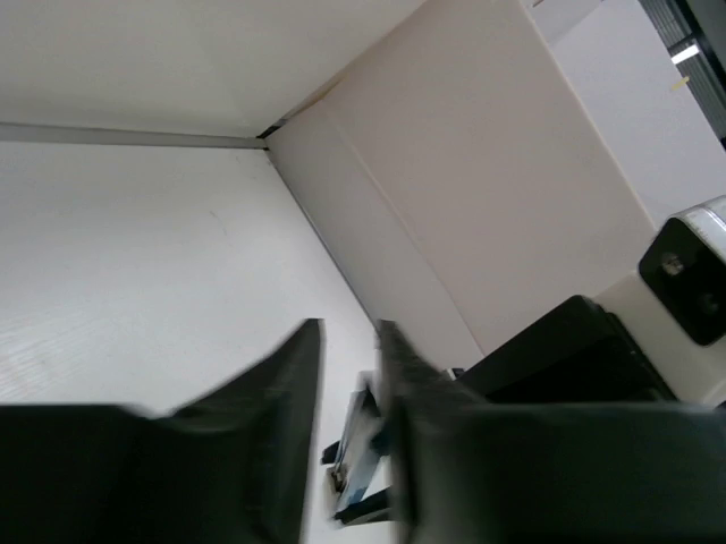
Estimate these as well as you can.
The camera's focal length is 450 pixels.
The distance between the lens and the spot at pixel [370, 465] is 0.147 metres.
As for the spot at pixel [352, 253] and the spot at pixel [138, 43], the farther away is the spot at pixel [352, 253].
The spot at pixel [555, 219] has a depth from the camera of 0.837 metres.
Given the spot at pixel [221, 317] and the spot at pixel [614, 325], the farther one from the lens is the spot at pixel [221, 317].
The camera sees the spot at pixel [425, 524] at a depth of 0.069 metres.
